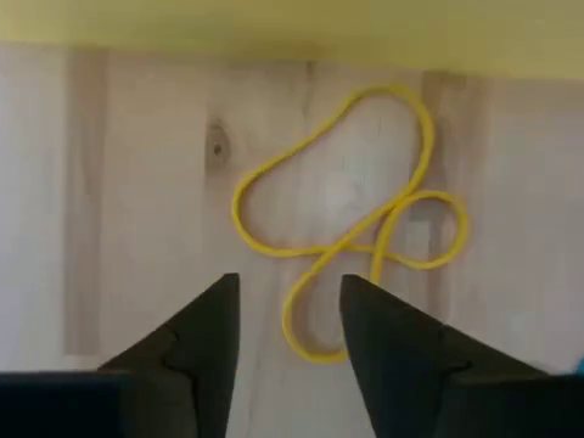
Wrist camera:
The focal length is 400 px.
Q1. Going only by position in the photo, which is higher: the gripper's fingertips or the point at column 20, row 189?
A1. The point at column 20, row 189.

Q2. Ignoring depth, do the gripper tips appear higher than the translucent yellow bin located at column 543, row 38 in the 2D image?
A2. No.

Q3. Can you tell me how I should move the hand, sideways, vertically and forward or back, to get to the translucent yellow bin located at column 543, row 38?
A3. Right: 3.1 inches; up: 2.7 inches; forward: 1.4 inches.

